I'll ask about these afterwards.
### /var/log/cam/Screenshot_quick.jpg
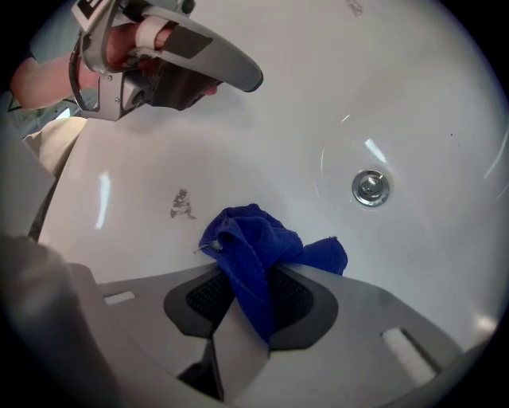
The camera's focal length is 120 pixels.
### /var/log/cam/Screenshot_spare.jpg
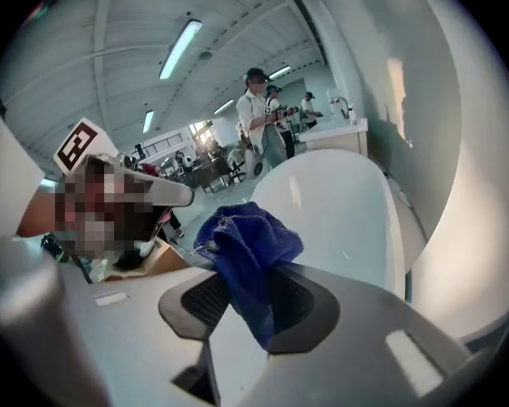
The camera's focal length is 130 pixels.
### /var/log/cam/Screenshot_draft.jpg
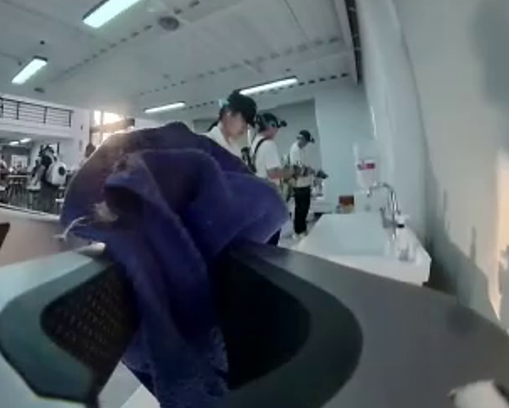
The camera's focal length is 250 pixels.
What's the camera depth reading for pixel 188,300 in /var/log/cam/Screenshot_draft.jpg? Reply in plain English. In camera coordinates, pixel 188,300 in /var/log/cam/Screenshot_draft.jpg has a depth of 10.2 cm.
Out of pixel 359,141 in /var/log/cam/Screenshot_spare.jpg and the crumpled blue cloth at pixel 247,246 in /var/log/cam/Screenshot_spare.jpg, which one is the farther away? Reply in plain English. Of the two, pixel 359,141 in /var/log/cam/Screenshot_spare.jpg and the crumpled blue cloth at pixel 247,246 in /var/log/cam/Screenshot_spare.jpg, the farther is pixel 359,141 in /var/log/cam/Screenshot_spare.jpg.
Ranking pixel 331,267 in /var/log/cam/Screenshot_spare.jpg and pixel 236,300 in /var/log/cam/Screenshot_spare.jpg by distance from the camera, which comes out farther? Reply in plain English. Ranking pixel 331,267 in /var/log/cam/Screenshot_spare.jpg and pixel 236,300 in /var/log/cam/Screenshot_spare.jpg by depth, the farther comes out as pixel 331,267 in /var/log/cam/Screenshot_spare.jpg.
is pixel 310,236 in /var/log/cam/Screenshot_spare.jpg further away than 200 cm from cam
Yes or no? no
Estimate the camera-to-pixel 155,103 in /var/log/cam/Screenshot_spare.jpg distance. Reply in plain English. The camera is separated from pixel 155,103 in /var/log/cam/Screenshot_spare.jpg by 201.4 cm.
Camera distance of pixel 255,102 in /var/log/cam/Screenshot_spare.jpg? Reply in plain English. Looking through the camera, pixel 255,102 in /var/log/cam/Screenshot_spare.jpg is about 98.5 cm away.
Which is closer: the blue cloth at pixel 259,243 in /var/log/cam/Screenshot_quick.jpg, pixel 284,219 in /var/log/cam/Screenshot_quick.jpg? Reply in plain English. From the camera's viewpoint, the closer of the blue cloth at pixel 259,243 in /var/log/cam/Screenshot_quick.jpg and pixel 284,219 in /var/log/cam/Screenshot_quick.jpg is the blue cloth at pixel 259,243 in /var/log/cam/Screenshot_quick.jpg.
